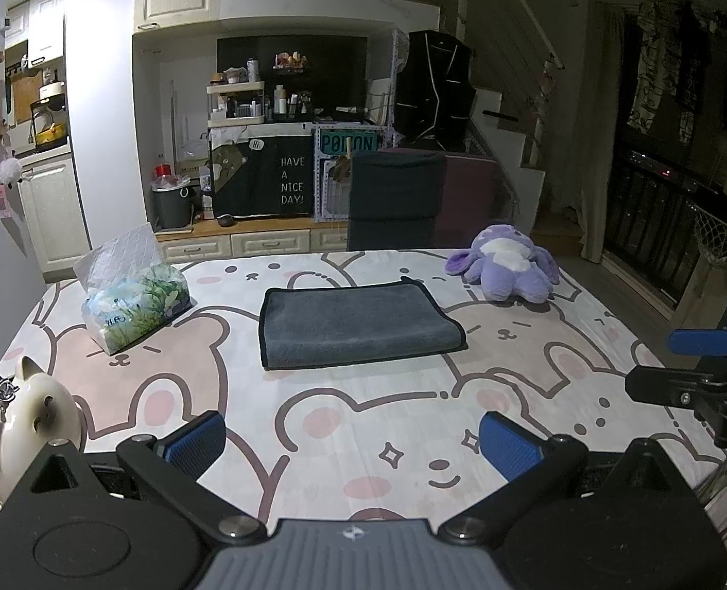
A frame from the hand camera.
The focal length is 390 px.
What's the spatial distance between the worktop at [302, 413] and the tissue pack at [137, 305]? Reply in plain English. Straight line: 12 in.
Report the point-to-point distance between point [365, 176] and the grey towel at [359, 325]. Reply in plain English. About 35 in apart.
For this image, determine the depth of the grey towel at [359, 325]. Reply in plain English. Maybe 23 in.
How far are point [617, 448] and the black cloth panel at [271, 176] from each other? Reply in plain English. Best guess: 86 in.
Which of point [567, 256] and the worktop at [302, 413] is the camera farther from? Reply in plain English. That would be point [567, 256].
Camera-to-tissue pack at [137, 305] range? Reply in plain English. 20 in.
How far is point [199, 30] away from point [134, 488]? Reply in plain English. 95 in
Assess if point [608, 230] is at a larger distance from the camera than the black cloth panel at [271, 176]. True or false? true
